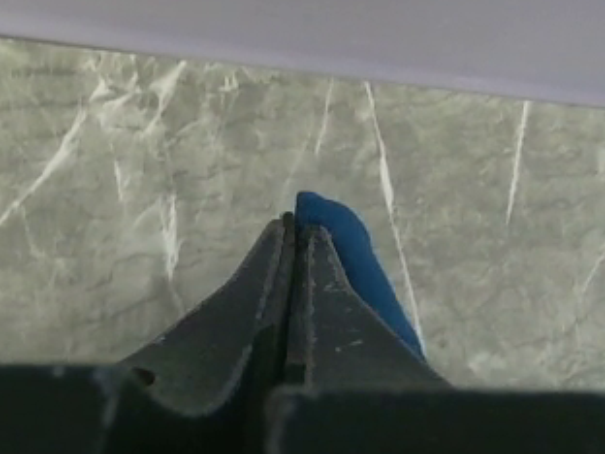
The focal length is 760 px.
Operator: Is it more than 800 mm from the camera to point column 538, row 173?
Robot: no
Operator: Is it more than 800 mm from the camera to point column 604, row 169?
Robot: no
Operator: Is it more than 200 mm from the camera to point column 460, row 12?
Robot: yes
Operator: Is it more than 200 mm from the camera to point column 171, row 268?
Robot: yes
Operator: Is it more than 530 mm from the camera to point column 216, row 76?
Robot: no
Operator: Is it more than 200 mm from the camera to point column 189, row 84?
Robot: yes
